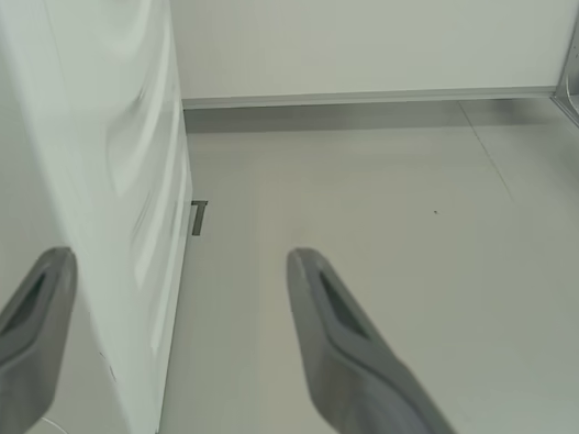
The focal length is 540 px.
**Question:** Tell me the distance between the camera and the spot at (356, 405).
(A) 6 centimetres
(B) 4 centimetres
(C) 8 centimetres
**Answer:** (C) 8 centimetres

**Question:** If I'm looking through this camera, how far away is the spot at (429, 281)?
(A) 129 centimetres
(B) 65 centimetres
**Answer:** (B) 65 centimetres

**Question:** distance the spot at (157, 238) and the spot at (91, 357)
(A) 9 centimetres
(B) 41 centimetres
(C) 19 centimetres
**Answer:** (C) 19 centimetres

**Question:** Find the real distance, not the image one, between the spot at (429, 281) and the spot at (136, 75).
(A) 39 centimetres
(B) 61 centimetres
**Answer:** (A) 39 centimetres

